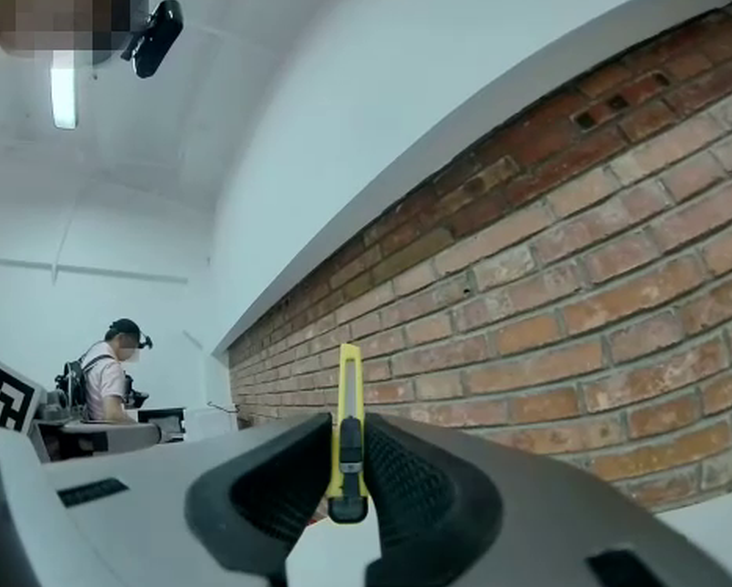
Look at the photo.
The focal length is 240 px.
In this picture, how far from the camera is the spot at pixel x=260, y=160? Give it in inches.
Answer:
42.5
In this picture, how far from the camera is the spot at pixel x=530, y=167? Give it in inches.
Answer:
13.8
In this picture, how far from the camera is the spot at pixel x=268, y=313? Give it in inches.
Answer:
44.4
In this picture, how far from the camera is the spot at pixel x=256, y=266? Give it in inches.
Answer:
36.0
